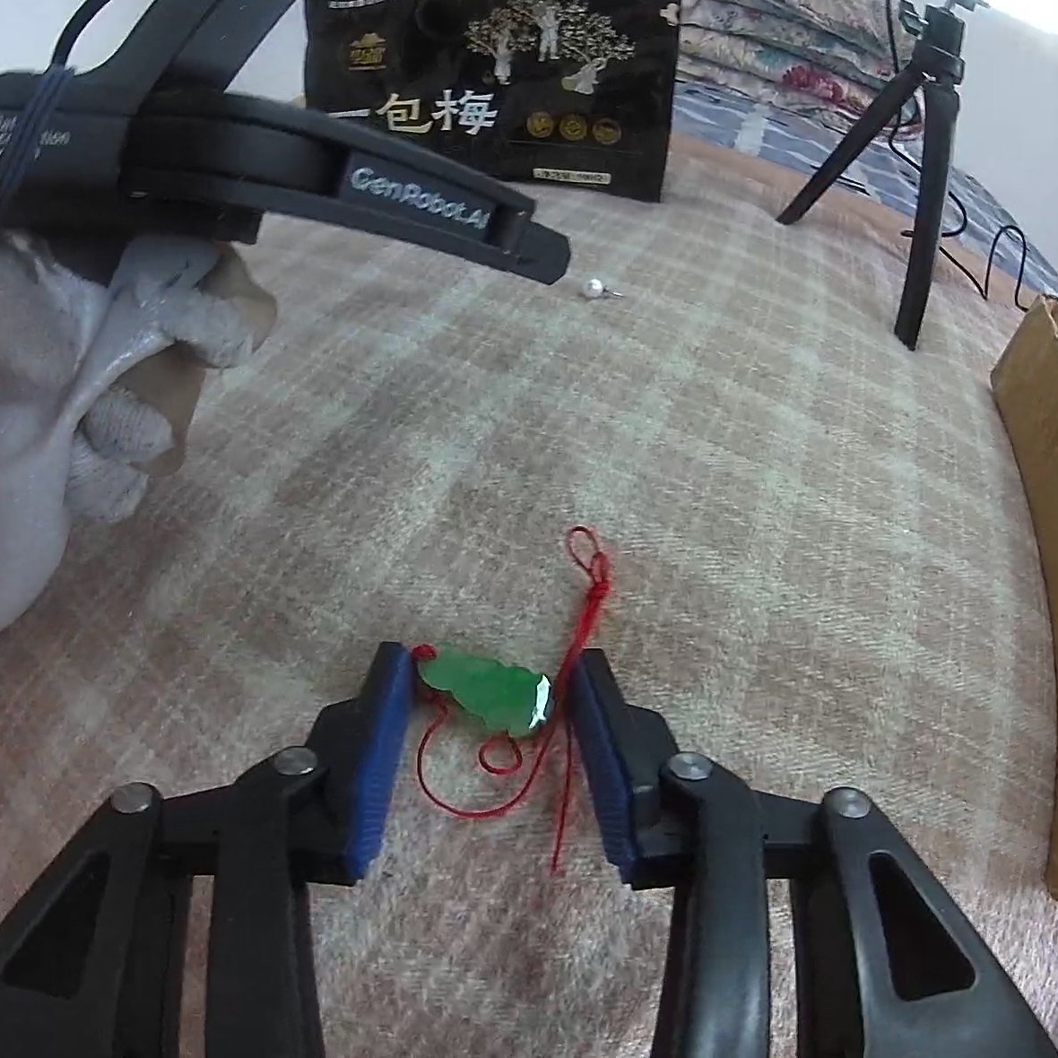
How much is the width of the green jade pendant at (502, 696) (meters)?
I'd say 0.013 meters.
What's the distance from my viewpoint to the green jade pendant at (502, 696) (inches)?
Around 4.3 inches.
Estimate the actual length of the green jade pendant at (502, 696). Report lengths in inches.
Probably 1.1 inches.
